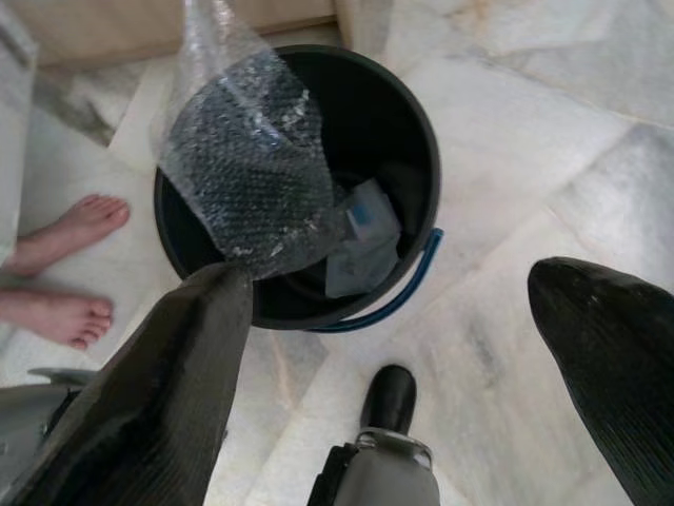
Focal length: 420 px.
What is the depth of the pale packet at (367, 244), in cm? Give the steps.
Actual span ~ 15.9 cm
Opposite edges: (349, 295), (385, 194)
Span in pixels = sqrt((385 - 349)**2 + (295 - 194)**2) = 107 px
Depth = focal length * actual span / span in pixels = 420 * 15.9 / 107 = 62.4 cm
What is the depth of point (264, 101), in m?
0.438
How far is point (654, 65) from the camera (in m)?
0.645
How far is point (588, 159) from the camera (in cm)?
63.7
